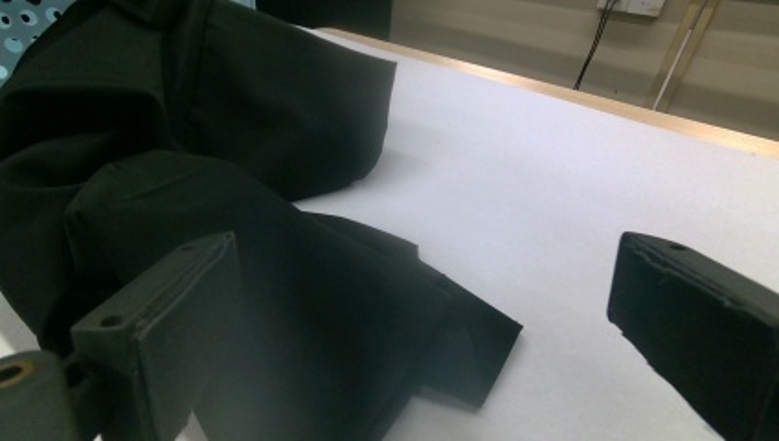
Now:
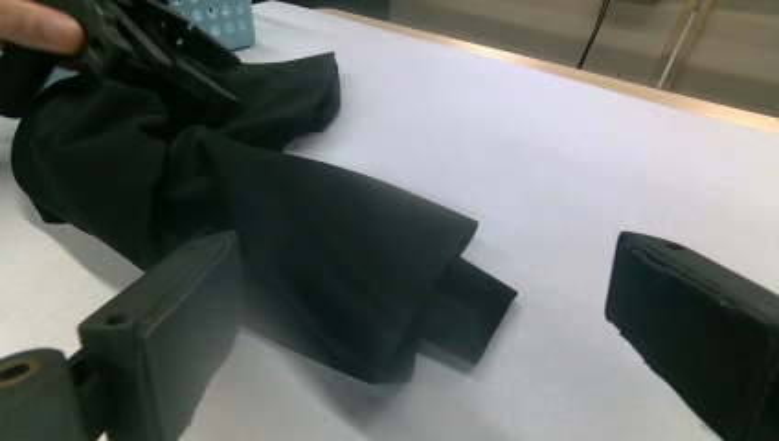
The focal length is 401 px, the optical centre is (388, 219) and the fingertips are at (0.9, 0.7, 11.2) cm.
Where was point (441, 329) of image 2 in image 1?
[443, 370]
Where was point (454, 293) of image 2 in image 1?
[456, 330]
